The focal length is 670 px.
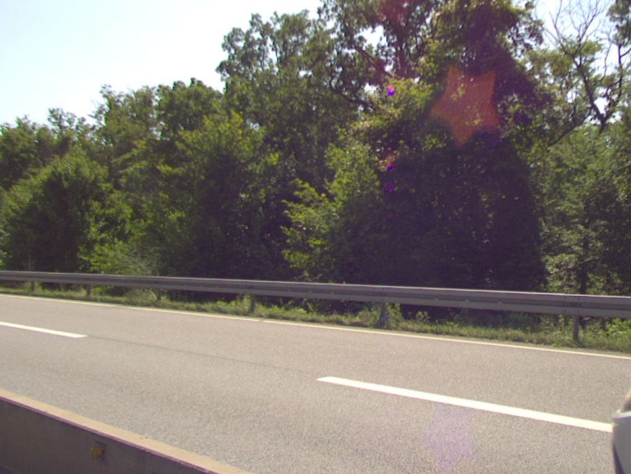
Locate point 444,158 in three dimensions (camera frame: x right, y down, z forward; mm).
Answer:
(3735, -2181, 19098)

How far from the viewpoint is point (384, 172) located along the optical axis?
19.7m

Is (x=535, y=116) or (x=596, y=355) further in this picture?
(x=535, y=116)

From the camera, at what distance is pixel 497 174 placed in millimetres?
18624

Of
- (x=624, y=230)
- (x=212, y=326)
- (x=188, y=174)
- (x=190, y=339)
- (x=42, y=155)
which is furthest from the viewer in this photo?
(x=42, y=155)

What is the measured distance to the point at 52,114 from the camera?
59.0 meters

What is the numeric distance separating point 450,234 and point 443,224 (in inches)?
13.6

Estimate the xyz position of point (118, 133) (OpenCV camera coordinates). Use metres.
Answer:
(-13.84, -7.14, 49.43)

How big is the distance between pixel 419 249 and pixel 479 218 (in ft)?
8.58

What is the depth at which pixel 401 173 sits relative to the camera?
18167 millimetres

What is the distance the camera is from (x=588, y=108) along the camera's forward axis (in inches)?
1135

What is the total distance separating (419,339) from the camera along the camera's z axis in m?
11.1

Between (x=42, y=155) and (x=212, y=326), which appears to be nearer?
(x=212, y=326)

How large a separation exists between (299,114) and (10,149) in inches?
1346

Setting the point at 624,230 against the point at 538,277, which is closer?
the point at 538,277

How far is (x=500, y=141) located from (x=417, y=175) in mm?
3278

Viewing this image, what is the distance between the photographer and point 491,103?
18.3 m

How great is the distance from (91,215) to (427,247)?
707 inches

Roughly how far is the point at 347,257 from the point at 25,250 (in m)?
18.5

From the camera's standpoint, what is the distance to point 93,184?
32.7m

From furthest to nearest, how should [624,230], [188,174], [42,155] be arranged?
[42,155]
[188,174]
[624,230]

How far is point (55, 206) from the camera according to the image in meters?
31.4

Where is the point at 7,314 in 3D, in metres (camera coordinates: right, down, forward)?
(-7.60, 1.88, 17.52)
